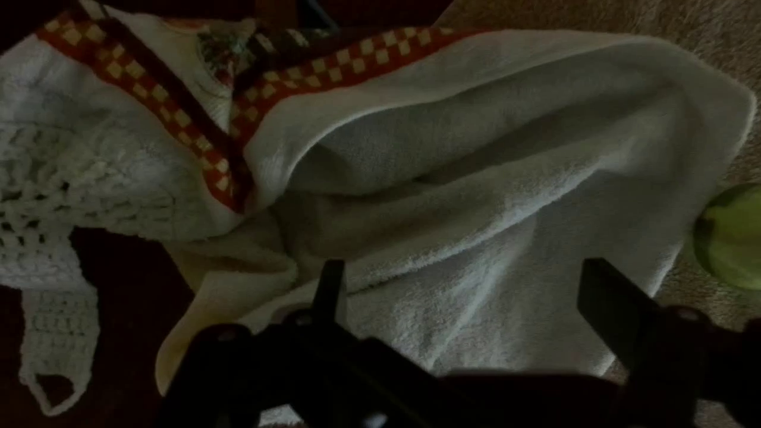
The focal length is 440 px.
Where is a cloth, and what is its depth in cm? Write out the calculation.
Position in the image: (461, 159)
Edges: (21, 189), (686, 230)
Size in the image = √((686 - 21)² + (230 - 189)²) = 666 px
True size ≈ 35.5 cm
Distance = focal length × true size / size in the image = 440 × 35.5 / 666 = 23.5 cm
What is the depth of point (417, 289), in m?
0.24
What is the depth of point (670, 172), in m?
0.25
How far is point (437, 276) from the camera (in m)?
0.24
